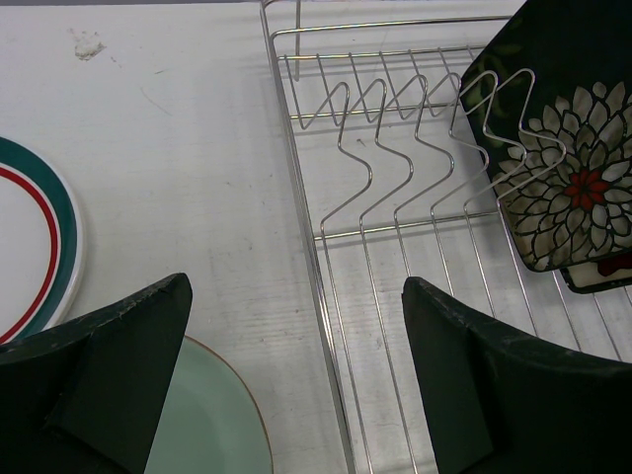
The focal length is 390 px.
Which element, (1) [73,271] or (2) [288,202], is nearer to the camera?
(1) [73,271]

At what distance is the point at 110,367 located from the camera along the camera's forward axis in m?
0.092

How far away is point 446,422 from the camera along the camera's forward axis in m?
0.101

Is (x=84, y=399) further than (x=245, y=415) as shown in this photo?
No

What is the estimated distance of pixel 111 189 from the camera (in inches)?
12.52

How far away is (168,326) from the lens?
12.8cm

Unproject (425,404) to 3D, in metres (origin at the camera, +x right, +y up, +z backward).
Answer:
(0.037, -0.052, -0.122)

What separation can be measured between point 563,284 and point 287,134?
0.901ft

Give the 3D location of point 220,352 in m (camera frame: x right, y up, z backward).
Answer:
(-0.066, -0.083, -0.290)

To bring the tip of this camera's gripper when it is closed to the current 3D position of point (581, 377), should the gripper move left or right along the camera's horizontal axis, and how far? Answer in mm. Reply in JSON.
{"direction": "right", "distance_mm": 41}

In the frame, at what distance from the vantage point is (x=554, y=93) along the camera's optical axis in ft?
0.906

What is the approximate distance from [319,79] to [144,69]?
0.163 meters

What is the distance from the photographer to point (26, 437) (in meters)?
0.067

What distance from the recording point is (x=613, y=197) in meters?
0.260

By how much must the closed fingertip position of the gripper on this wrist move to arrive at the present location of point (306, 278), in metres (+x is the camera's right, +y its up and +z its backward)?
(0.004, -0.014, -0.164)

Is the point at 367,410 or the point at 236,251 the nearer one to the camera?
the point at 367,410

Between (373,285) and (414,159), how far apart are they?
0.127 meters

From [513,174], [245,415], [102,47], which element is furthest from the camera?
[102,47]

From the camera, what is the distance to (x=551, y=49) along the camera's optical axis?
0.275 m

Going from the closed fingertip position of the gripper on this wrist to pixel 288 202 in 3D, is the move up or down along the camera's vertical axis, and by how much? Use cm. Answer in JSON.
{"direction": "up", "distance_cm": 4.9}

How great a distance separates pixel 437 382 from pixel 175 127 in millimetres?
312

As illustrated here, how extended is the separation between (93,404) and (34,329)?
0.755 ft

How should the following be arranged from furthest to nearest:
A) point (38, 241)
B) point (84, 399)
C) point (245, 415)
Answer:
1. point (38, 241)
2. point (245, 415)
3. point (84, 399)

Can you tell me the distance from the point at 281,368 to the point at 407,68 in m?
0.308

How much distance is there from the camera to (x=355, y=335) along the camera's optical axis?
0.304 meters

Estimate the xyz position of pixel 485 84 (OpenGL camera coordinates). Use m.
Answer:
(0.151, 0.133, -0.328)

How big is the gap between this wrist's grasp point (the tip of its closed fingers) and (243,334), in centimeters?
16.2
